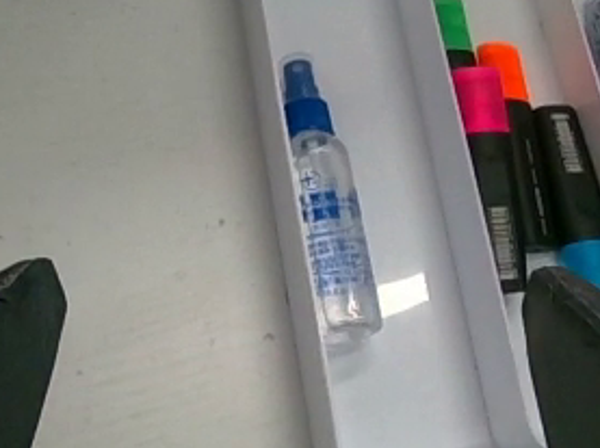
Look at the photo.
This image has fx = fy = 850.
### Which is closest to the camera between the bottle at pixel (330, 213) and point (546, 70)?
the bottle at pixel (330, 213)

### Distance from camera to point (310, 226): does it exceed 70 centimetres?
no

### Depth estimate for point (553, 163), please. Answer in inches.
16.0 inches

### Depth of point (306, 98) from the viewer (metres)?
0.379 metres

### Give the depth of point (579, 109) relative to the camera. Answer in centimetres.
42.1 centimetres

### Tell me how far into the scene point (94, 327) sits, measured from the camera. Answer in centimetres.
35.4 centimetres

